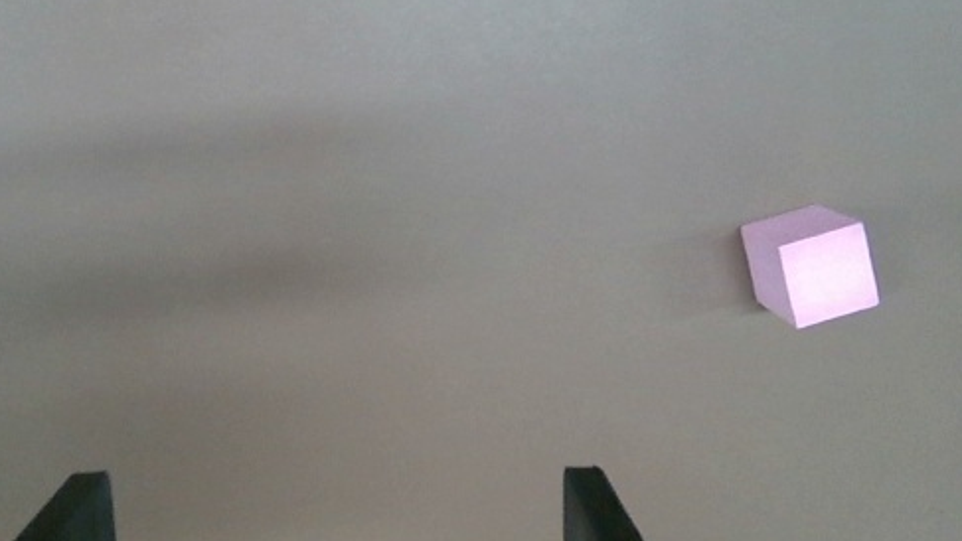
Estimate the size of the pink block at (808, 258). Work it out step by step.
Physical size ≈ 8.2 cm
Endpoints: (796, 209), (824, 320)
Size in pixels = √((824 − 796)² + (320 − 209)²) = 114 px
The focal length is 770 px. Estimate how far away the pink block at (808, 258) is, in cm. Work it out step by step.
Depth = focal length × physical size ÷ size in pixels = 770 × 8.2 ÷ 114 = 55.4 cm
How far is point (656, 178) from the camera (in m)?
0.56
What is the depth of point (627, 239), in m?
0.57
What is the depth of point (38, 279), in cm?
57.5
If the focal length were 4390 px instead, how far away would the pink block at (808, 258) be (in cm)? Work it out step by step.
Depth = focal length × physical size ÷ size in pixels = 4390 × 8.2 ÷ 114 = 315.8 cm
